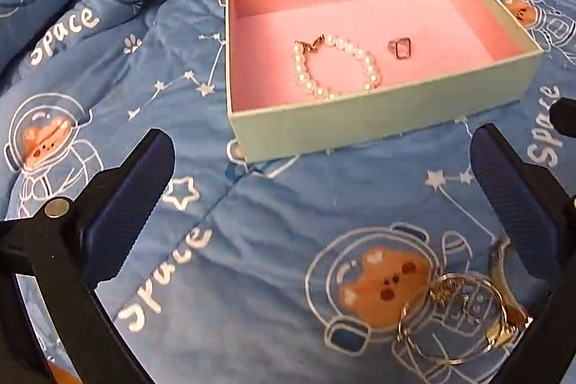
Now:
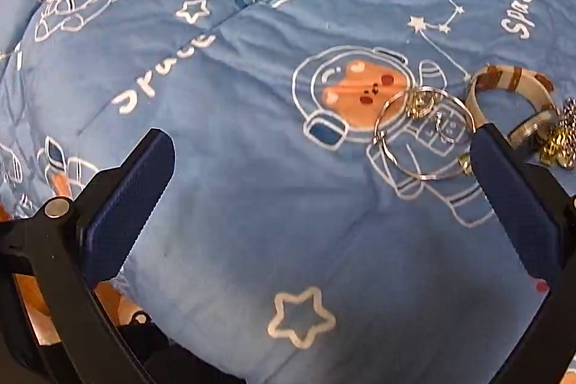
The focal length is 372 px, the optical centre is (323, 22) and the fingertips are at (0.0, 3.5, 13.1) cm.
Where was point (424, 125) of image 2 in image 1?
[450, 307]
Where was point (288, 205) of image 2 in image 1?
out of view
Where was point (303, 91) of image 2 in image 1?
[318, 293]
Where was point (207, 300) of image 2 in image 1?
out of view
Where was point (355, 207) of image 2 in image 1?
out of view
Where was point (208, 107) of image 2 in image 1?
[220, 323]
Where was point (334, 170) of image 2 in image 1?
[361, 374]
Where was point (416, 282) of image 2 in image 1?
out of view
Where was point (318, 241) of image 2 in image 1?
out of view
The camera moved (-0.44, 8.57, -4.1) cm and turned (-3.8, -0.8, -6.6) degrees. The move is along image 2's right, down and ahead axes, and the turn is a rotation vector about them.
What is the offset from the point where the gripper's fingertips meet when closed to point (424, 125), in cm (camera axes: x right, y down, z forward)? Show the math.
Same point in image 1: (450, 307)
Lens distortion: too large to triangulate
Depth by eye ≈ 18.6 cm
Right of the camera ≈ 5.4 cm
Down from the camera ≈ 5.4 cm
Offset = (right, down, depth) - fingertips = (5.4, 5.4, 18.6) - (0.0, 3.5, 13.1) = (5.4, 1.9, 5.5) cm
Would the fingertips close on that exact spot? no
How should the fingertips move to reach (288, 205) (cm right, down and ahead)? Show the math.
Same point in image 1: out of view, so can't triangulate
Depth by eye ≈ 14.7 cm
Right of the camera ≈ -1.5 cm
Down from the camera ≈ 7.9 cm
Offset = (right, down, depth) - fingertips = (-1.5, 7.9, 14.7) - (0.0, 3.5, 13.1) = (-1.5, 4.4, 1.6) cm
Would the fingertips close on that exact spot? no
